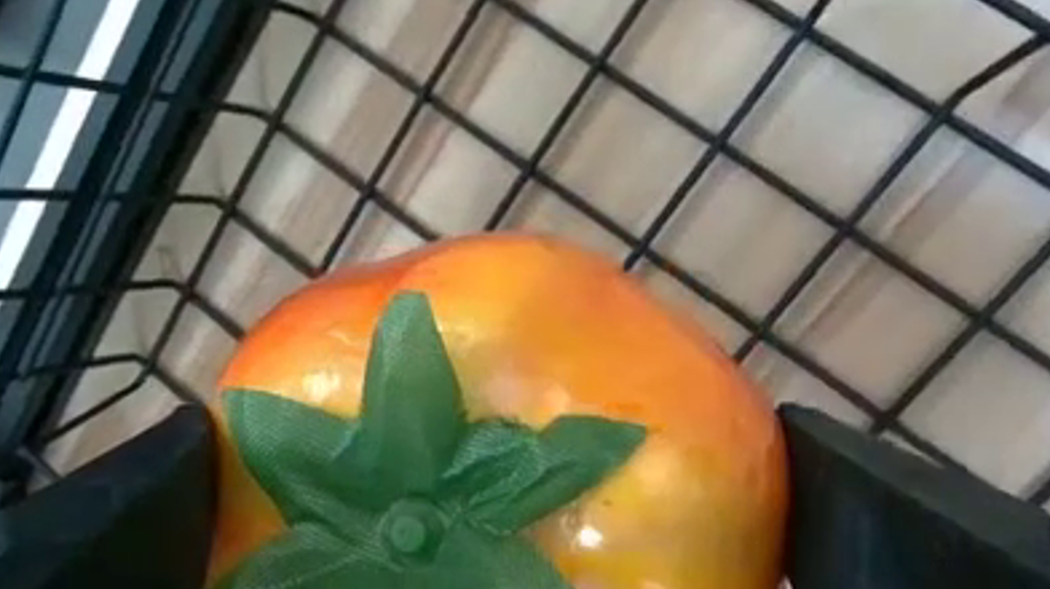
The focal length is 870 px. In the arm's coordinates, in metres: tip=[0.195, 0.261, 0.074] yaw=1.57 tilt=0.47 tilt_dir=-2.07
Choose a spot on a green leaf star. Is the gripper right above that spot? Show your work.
Green leaf star: at (494, 472)
Going straight down, the gripper lands at: (497, 442)
Gap right in the picture ≈ 0.007 m
Gap up in the picture ≈ 0.004 m
Picture right, in the arm's axes = (cos(yaw), sin(yaw)) = (cos(1.57), sin(1.57)) = (0.001, 1.000)
Picture up, in the arm's axes = (-sin(yaw), cos(yaw)) = (-1.000, 0.001)
Move = gap right × picture right + gap up × picture up = 0.007 × (0.001, 1.000) + 0.004 × (-1.000, 0.001) = (-0.004, 0.007) m
Goal = tip + move = (0.195, 0.261) + (-0.004, 0.007) = (0.191, 0.268) m
Length of the move = √((-0.004)² + 0.007²) = 0.008 m
Lined up (within 0.02 m)? 0.008 < 0.02, so yes
